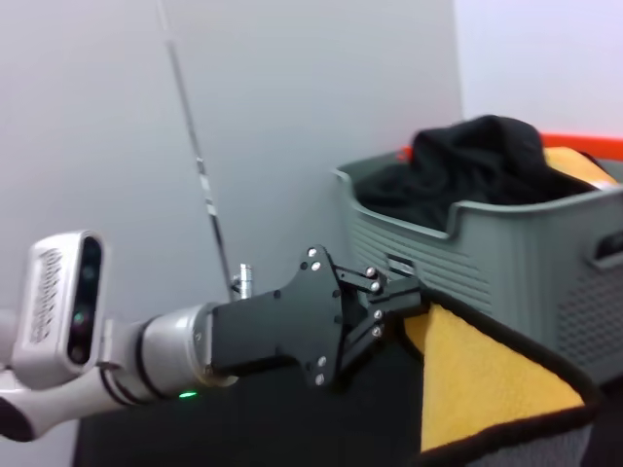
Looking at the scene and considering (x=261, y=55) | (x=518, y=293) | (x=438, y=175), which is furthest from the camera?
(x=261, y=55)

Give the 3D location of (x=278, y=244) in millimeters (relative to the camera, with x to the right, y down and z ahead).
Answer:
(-55, 13, 834)

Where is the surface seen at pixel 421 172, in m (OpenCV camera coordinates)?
(0.114, -0.070, 0.654)

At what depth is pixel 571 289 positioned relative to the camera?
1.671 feet

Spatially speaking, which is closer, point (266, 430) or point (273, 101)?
point (266, 430)

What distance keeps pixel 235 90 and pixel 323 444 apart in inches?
18.25

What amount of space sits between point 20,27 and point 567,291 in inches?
26.16

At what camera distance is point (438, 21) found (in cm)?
81.6

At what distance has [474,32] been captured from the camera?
0.825 metres

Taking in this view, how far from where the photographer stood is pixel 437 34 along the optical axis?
82.0cm

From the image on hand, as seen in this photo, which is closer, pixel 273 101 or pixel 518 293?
pixel 518 293

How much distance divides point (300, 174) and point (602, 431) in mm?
482

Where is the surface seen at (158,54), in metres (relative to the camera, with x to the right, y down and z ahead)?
(-0.200, -0.226, 0.742)

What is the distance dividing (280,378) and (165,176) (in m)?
0.318

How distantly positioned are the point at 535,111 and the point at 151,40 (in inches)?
19.69

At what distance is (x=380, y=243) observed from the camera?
67.9 centimetres

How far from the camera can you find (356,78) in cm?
80.2

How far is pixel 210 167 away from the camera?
31.07 inches

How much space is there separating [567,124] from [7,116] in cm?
68.9

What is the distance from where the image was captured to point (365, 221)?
2.285ft

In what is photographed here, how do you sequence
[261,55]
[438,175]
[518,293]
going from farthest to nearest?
[261,55] > [438,175] > [518,293]

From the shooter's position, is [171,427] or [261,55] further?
[261,55]

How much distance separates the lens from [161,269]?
810 mm
